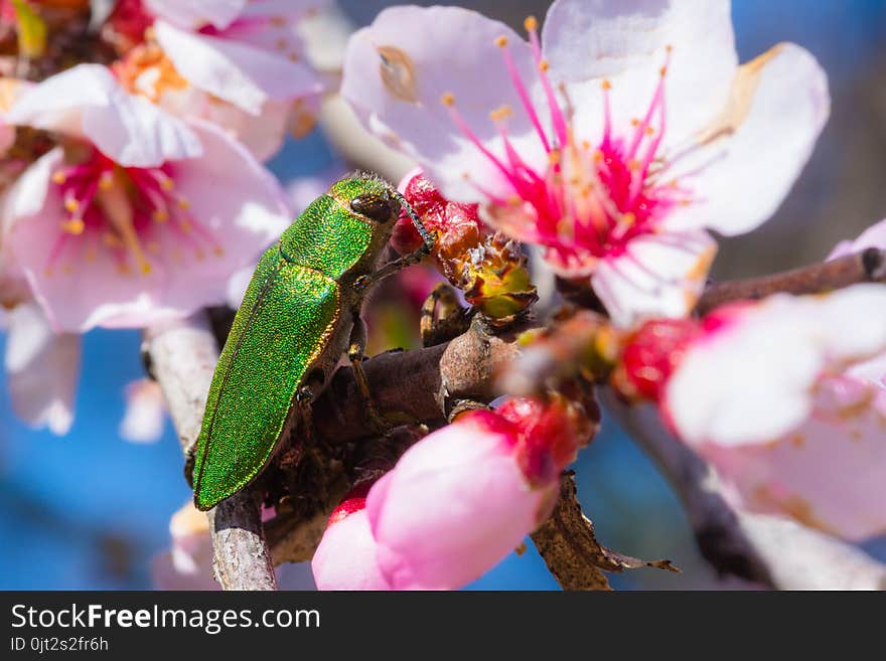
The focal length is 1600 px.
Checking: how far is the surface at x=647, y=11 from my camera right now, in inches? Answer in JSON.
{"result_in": 4.0}
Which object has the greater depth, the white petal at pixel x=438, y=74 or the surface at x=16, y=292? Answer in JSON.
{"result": "surface at x=16, y=292"}
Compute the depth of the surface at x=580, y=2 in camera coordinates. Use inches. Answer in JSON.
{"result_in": 4.0}
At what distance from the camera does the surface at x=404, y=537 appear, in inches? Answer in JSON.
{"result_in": 3.4}
